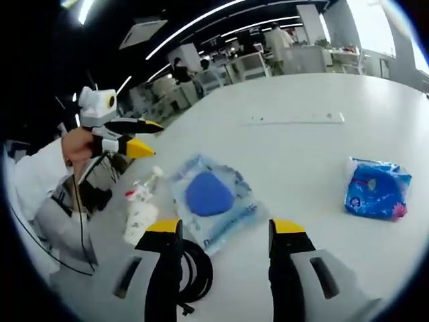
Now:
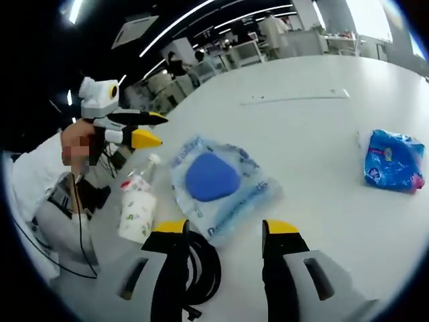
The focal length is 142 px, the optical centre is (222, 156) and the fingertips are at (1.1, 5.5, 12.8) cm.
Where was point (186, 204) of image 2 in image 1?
[185, 217]
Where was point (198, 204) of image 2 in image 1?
[196, 218]
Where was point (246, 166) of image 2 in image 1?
[240, 188]
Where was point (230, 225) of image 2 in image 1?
[223, 239]
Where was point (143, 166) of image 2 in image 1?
[146, 178]
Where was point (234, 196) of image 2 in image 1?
[228, 215]
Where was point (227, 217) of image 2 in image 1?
[221, 232]
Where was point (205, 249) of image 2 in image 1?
[200, 256]
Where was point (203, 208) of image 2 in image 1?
[200, 222]
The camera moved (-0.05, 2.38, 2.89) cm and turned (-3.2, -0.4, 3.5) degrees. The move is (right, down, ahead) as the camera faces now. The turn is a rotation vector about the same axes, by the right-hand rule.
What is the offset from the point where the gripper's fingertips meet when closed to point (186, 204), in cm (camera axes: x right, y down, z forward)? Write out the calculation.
Same point in image 1: (185, 217)
Lens distortion: small
With the camera's turn undone = (185, 217) rotated by (3.2, 0.4, -3.5) degrees = (190, 210)
Parallax in y = 210 - 204 = 6 px, too small to triangulate
Estimated depth: about 19.9 cm
Right of the camera: about -5.5 cm
Down from the camera: about 7.1 cm
Offset = (right, down, depth) - fingertips = (-5.5, 7.1, 19.9) - (1.1, 5.5, 12.8) = (-6.6, 1.6, 7.1) cm
If I closed now, would that point be between the fingertips? no
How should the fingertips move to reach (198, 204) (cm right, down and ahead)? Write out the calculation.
Same point in image 1: (196, 218)
Lens distortion: small
With the camera's turn undone = (196, 218) rotated by (3.2, 0.4, -3.5) degrees = (201, 210)
Parallax in y = 210 - 204 = 6 px, too small to triangulate
Estimated depth: about 19.0 cm
Right of the camera: about -3.4 cm
Down from the camera: about 6.7 cm
Offset = (right, down, depth) - fingertips = (-3.4, 6.7, 19.0) - (1.1, 5.5, 12.8) = (-4.5, 1.2, 6.2) cm
If I closed now, would that point be between the fingertips? no
